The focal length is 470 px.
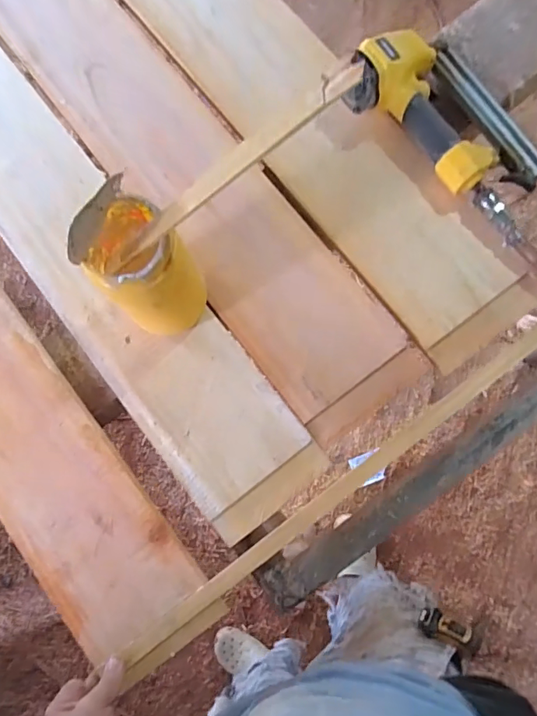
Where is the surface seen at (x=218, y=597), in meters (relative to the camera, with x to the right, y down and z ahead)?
(-0.057, 0.273, 0.496)

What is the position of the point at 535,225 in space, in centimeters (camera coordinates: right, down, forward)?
(75.0, -36.0, 137.8)

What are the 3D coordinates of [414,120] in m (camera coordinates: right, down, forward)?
(0.167, -0.265, 0.578)

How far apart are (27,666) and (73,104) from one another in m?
1.382

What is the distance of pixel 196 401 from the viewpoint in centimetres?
55.0

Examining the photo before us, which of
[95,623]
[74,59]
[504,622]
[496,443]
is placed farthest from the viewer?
[504,622]

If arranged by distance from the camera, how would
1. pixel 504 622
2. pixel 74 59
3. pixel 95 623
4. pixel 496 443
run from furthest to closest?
pixel 504 622 > pixel 74 59 > pixel 496 443 > pixel 95 623

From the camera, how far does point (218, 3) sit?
2.255 ft

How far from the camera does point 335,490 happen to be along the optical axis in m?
0.514

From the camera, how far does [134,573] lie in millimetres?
502

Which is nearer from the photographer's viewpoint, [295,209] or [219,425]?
[219,425]

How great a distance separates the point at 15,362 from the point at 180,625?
0.376 meters

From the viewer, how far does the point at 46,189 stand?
621 mm

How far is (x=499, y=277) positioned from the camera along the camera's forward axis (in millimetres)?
555

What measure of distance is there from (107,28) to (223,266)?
376mm

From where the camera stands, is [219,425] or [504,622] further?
[504,622]

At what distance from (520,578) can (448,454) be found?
876 mm

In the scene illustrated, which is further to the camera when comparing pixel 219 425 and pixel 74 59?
pixel 74 59

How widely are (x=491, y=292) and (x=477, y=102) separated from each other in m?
0.233

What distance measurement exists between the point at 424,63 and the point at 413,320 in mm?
297

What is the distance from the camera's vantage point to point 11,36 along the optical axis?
0.700 meters

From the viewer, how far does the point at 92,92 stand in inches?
26.45

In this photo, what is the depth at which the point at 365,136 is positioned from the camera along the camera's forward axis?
1.977 feet
